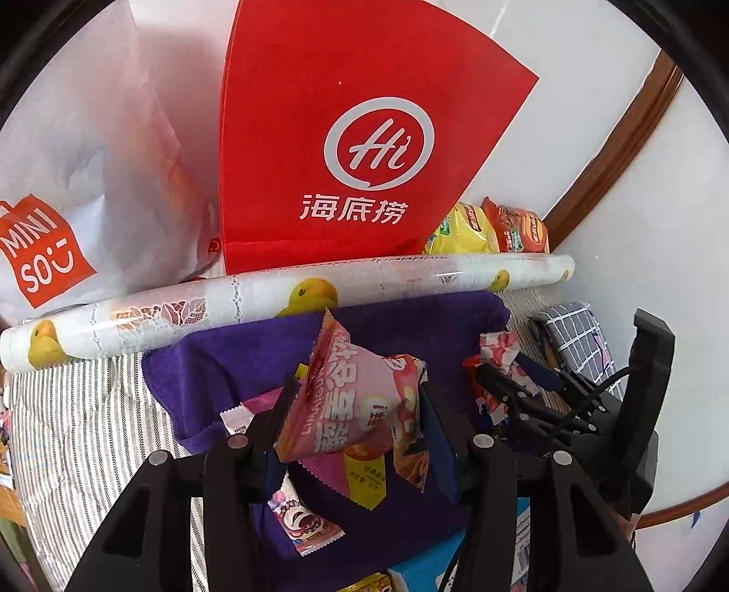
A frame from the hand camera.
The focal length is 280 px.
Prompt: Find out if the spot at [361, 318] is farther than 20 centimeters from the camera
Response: yes

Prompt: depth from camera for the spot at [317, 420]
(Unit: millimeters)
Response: 90 millimeters

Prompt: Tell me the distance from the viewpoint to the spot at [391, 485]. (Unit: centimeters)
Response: 19.9 centimeters

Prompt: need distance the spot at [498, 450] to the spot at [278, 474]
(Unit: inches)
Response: 2.7 inches

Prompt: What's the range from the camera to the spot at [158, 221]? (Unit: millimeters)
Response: 158 millimeters

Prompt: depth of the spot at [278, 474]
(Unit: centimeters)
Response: 7.6 centimeters

